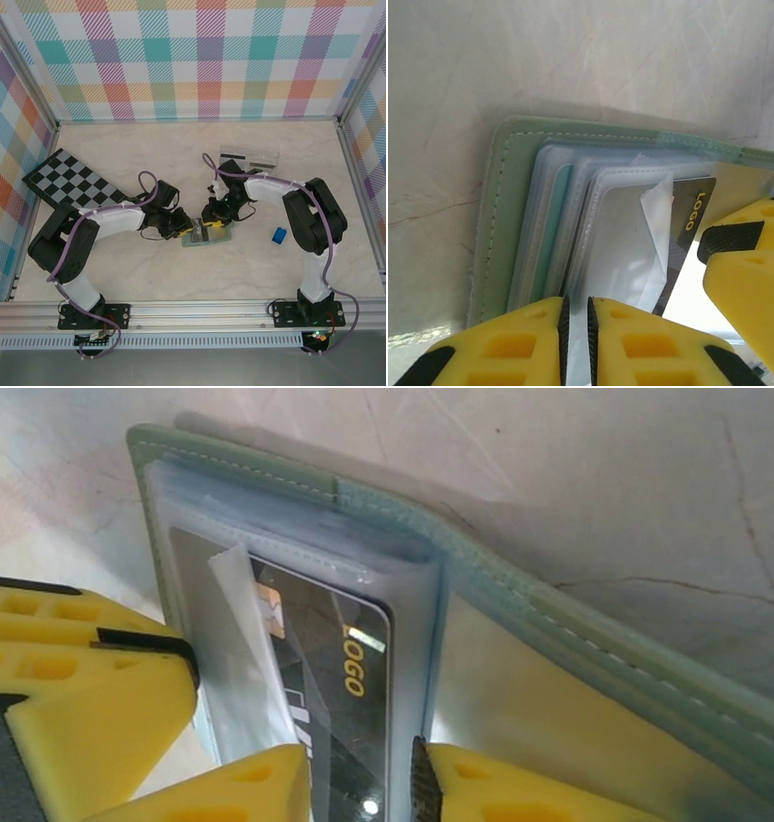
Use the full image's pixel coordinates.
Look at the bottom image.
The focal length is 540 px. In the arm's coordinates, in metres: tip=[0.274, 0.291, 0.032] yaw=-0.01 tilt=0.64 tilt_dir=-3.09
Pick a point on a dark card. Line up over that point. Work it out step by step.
Dark card: pixel (346, 690)
Where the gripper would land: (387, 745)
Error right in the image ≈ -0.008 m
Error up in the image ≈ 0.009 m
Image right, in the arm's axes = (cos(yaw), sin(yaw)) = (cos(-0.01), sin(-0.01)) = (1.000, -0.010)
Image up, in the arm's axes = (-sin(yaw), cos(yaw)) = (0.010, 1.000)
Move = error right · image right + error up · image up = -0.008 · (1.000, -0.010) + 0.009 · (0.010, 1.000) = (-0.008, 0.009) m
Goal = tip + move = (0.274, 0.291) + (-0.008, 0.009) = (0.266, 0.300) m
Distance to move = √((-0.008)² + 0.009²) = 0.012 m
Already lined up (within 0.02 m)? 0.012 < 0.02, so yes
